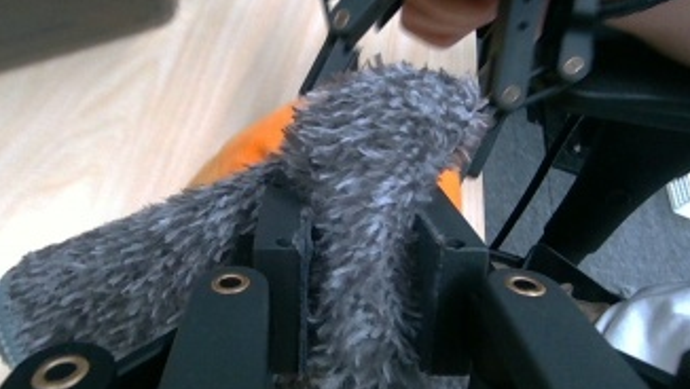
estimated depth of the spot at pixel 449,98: 10.3 centimetres
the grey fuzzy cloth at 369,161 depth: 9.1 centimetres
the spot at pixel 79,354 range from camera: 5.9 centimetres
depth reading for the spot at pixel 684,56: 34.0 centimetres
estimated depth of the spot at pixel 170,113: 27.8 centimetres
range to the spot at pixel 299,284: 7.9 centimetres
